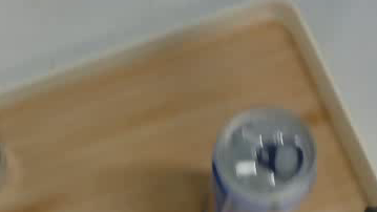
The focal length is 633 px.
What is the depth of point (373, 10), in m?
0.465
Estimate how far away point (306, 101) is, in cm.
44.5
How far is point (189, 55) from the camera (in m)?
0.466
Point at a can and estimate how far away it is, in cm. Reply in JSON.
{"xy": [257, 174], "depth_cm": 31.6}
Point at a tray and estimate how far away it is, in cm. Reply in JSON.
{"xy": [126, 150], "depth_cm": 44.9}
